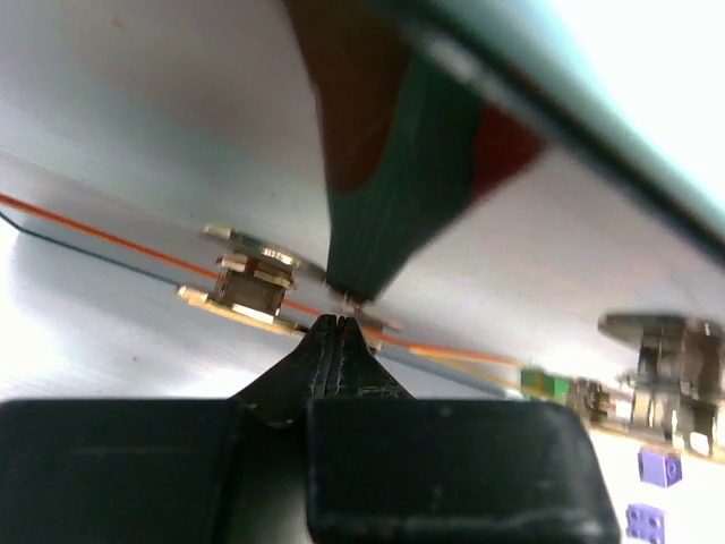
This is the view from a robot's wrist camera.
Taking depth into account, the surface at (664, 511) and the surface at (167, 292) are 50.7 cm apart.
Taking depth into account, the surface at (75, 493) and the surface at (116, 288) are 21.8 cm apart.
Taking depth into account, the surface at (434, 458) and the surface at (399, 484) are 0.3 cm apart.
Comparing how far the surface at (399, 484) and the surface at (167, 292) are from the camera, the farther is the surface at (167, 292).
In the depth comparison of the surface at (45, 322) and the surface at (75, 493), the closer one is the surface at (75, 493).
Depth comparison of the surface at (434, 458) and the surface at (664, 511): the farther is the surface at (664, 511).
The depth of the surface at (116, 288) is 22.3 cm.
